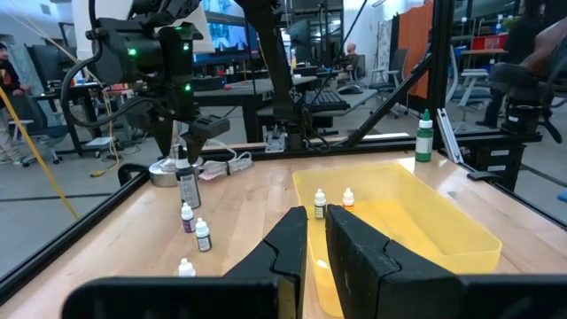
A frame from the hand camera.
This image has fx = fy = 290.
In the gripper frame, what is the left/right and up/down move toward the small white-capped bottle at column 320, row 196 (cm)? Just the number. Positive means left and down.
-4.4, 15.6
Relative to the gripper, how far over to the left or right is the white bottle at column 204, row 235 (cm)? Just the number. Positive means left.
12.6
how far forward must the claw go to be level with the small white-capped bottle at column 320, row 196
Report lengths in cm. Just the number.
32.4
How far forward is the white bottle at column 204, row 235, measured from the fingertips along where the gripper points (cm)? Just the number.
24.6
